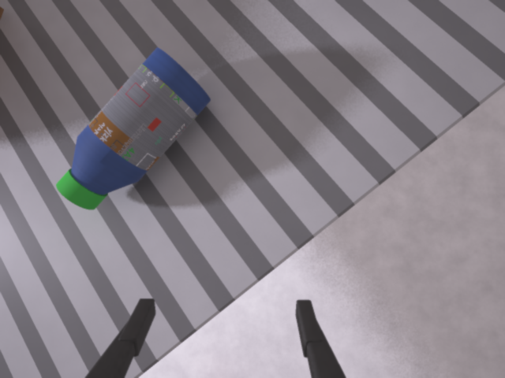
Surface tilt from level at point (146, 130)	48 deg
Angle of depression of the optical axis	76 deg
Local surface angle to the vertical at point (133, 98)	86 deg
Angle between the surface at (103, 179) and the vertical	33 deg
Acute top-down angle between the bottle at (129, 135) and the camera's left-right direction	47 deg
